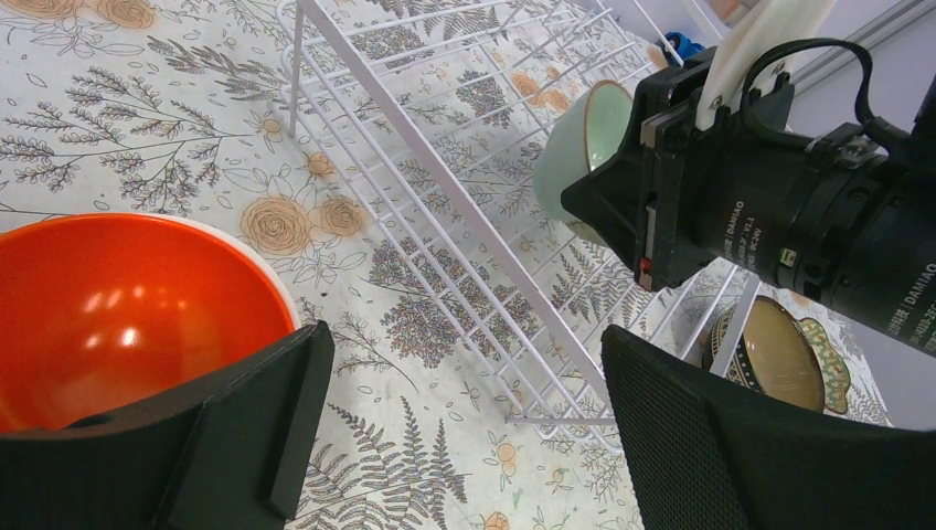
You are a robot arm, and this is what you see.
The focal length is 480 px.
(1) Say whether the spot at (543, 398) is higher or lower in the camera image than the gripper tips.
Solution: Lower.
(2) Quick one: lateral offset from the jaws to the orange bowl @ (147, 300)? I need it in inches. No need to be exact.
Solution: Left 6 in.
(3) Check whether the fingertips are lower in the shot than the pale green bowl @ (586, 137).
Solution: Yes.
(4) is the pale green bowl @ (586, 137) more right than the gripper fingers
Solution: Yes.
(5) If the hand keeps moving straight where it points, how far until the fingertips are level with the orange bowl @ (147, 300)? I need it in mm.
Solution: 41 mm.
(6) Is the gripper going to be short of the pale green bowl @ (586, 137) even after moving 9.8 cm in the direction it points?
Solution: Yes.
